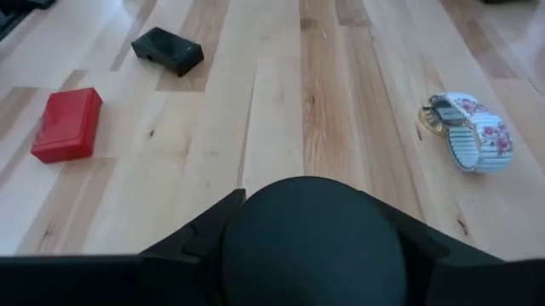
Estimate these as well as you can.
Give the vector from the gripper fingertips to the wristwatch in millimeters, in the camera frame with x right, y up, z backward. (125, 46, -94)
